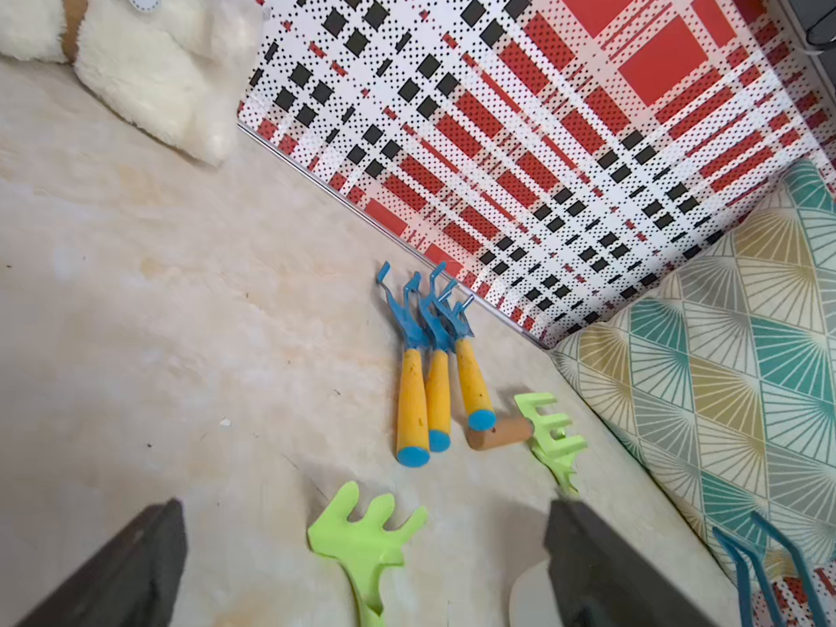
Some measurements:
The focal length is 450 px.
Am I, at my fingertips, closer than 10 centimeters to the yellow handle at 411,411?
Answer: nope
